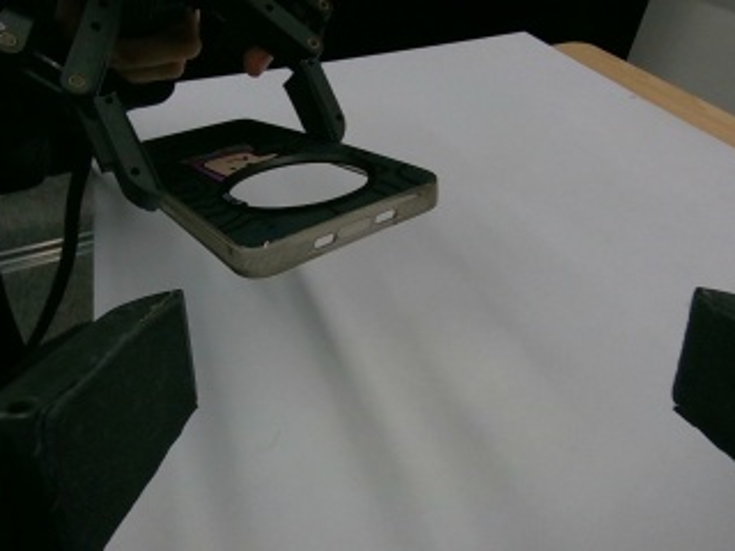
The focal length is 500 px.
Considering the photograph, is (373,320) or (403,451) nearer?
(403,451)

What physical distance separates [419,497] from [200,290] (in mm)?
175

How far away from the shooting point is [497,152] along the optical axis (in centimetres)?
41.2

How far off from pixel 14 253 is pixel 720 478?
1.475 m

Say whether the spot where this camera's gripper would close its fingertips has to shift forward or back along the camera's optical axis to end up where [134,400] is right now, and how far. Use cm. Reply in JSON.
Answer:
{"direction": "back", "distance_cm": 3.9}

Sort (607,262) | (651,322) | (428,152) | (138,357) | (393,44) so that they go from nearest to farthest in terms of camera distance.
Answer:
(138,357) < (651,322) < (607,262) < (428,152) < (393,44)

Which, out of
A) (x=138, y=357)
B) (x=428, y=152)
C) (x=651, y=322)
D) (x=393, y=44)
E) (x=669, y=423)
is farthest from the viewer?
(x=393, y=44)

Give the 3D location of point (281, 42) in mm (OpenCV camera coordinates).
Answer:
(-39, -105, 225)

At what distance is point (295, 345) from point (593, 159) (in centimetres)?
29.1

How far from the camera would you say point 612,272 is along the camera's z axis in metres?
0.304

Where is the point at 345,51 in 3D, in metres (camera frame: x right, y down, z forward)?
(-0.049, -0.516, 1.147)

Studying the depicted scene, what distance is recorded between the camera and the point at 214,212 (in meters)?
0.162

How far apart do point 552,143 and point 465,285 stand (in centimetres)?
19.7

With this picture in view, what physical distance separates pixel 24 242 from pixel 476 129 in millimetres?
1289

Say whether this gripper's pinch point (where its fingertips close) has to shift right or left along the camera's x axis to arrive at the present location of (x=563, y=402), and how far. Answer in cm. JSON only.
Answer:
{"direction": "right", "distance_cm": 8.3}

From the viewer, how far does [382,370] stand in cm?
25.8

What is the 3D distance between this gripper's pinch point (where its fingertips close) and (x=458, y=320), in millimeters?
174

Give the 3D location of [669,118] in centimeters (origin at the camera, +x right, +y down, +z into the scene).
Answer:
(28.2, -14.7, 45.1)

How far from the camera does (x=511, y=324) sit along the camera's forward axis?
0.907 ft

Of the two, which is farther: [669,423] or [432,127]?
[432,127]

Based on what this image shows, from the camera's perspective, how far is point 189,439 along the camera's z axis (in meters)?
0.233

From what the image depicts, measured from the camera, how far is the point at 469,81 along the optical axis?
1.693 ft

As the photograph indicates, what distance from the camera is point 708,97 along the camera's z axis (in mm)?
1422

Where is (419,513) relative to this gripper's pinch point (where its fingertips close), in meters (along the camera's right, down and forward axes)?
(0.008, 0.092, 0.093)

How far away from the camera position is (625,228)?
0.335 m

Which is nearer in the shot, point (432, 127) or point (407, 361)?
point (407, 361)
